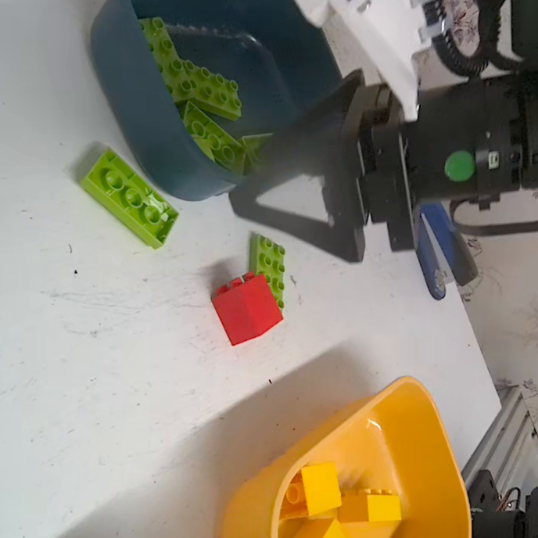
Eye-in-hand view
**closer one? the orange-yellow tray at (387, 444) / the red lego at (246, 307)**
red lego

**Please check if the red lego at (246, 307)'s width goes beyond 6.8 centimetres. Write 1 for yes and 0 for no.**
0

**How far apart are the red lego at (246, 307) and the green lego at (111, 181) in real space, point to point in cm?**
12.2

